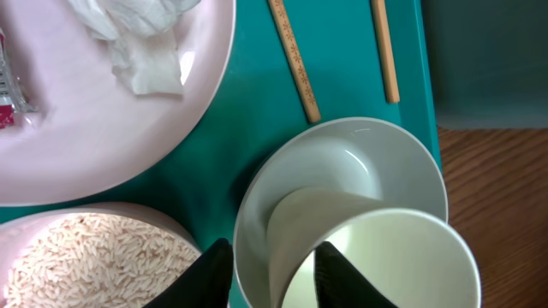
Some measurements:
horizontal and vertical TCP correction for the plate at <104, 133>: Left 0.09 metres, then up 0.02 metres
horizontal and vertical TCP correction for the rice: Left 0.09 metres, then down 0.04 metres
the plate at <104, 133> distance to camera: 0.14 metres
